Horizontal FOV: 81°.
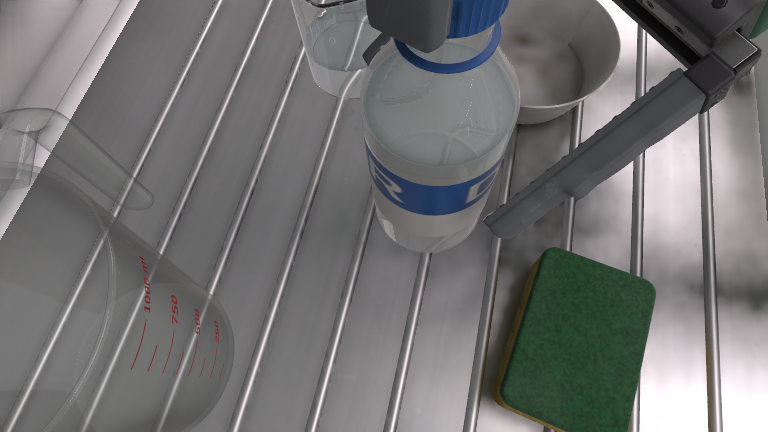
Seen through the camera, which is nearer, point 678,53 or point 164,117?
point 678,53

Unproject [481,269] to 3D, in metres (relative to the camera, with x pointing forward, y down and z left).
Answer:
(0.300, 0.035, -0.064)

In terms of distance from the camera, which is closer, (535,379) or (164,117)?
(535,379)

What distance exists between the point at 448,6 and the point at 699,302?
10.49 inches

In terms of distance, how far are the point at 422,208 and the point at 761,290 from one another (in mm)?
231

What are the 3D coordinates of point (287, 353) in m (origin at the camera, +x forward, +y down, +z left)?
(0.285, 0.086, 0.061)

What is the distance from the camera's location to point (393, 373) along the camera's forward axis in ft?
0.911

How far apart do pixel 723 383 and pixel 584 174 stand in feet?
0.594

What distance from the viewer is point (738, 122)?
0.334 metres

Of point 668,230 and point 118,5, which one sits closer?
point 668,230

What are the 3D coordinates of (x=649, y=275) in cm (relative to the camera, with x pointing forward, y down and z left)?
(29.4, 3.8, -17.2)

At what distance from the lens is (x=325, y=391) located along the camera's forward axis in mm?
274

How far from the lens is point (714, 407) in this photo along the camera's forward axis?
10.25 inches

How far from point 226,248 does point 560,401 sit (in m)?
0.226

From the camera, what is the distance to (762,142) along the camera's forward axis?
0.326 meters

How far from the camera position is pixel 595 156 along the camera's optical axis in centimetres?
18.8

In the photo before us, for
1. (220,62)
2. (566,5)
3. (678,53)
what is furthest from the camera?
(220,62)

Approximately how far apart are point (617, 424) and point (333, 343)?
0.161 meters

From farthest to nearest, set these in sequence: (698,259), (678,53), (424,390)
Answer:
1. (698,259)
2. (424,390)
3. (678,53)

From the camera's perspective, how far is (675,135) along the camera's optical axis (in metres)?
0.333

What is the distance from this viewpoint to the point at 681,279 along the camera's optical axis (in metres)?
0.292

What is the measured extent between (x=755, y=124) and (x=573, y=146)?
13.6 centimetres

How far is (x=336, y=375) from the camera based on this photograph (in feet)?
0.914
